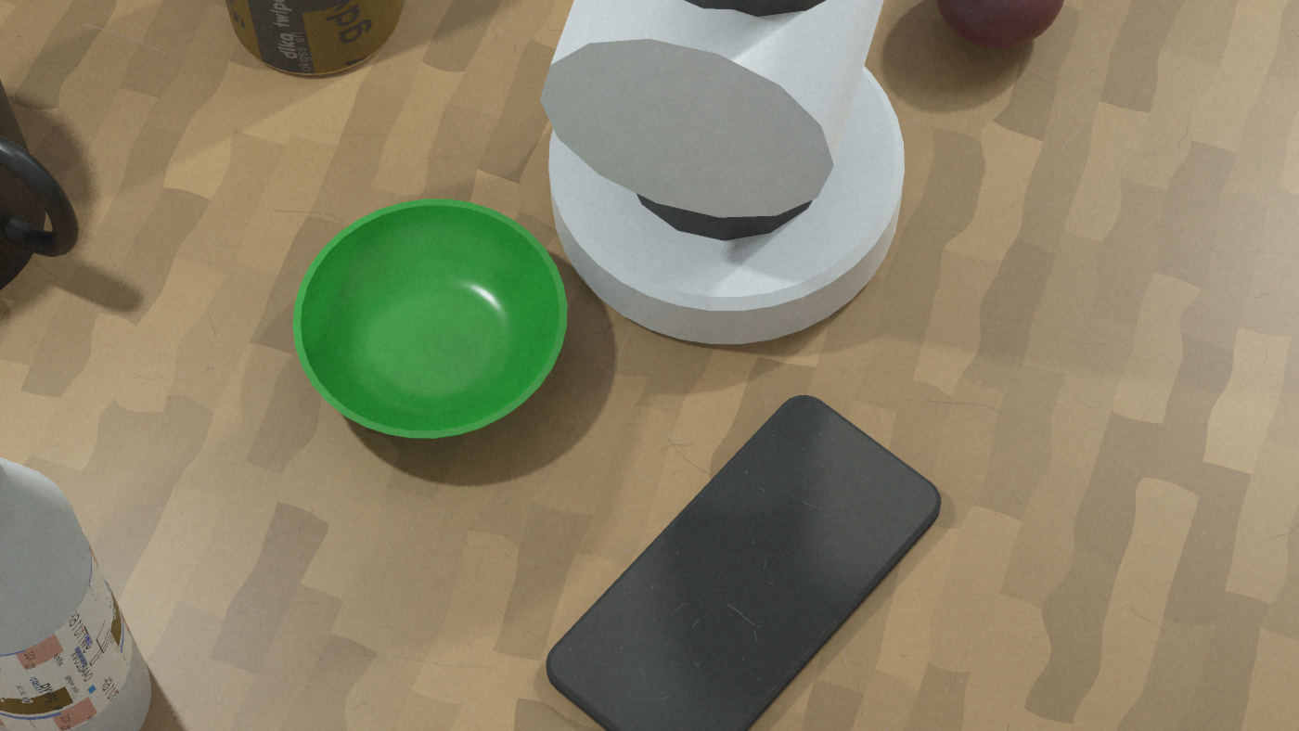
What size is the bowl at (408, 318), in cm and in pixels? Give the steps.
True size ≈ 10.6 cm
Opposite edges: (293, 318), (566, 318)
Size in the image = 566 − 293 = 273 px
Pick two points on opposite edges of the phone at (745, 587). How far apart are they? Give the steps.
True size ≈ 7.6 cm
Opposite edges: (674, 520), (815, 653)
Size in the image = √((815 − 674)² + (653 − 520)²) = 194 px
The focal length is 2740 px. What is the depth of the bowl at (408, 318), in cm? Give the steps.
Depth = focal length × true size ÷ size in the image = 2740 × 10.6 ÷ 273 = 106.4 cm
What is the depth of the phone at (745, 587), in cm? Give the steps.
Depth = focal length × true size ÷ size in the image = 2740 × 7.6 ÷ 194 = 107.3 cm
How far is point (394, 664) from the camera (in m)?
1.027
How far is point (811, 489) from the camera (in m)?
1.050
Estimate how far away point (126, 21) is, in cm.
116.8
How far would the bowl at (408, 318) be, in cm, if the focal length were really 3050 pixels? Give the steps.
Depth = focal length × true size ÷ size in the image = 3050 × 10.6 ÷ 273 = 118.4 cm
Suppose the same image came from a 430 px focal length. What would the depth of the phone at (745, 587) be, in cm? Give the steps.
Depth = focal length × true size ÷ size in the image = 430 × 7.6 ÷ 194 = 16.8 cm
